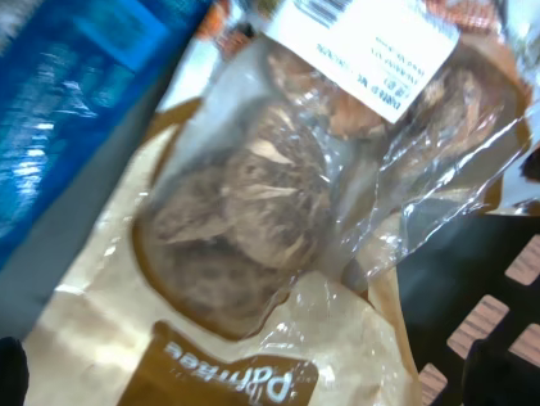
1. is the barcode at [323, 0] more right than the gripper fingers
yes
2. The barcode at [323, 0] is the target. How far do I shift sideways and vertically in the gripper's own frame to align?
0.025 meters to the right / 0.075 meters up
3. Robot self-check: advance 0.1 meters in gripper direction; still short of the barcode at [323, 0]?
no
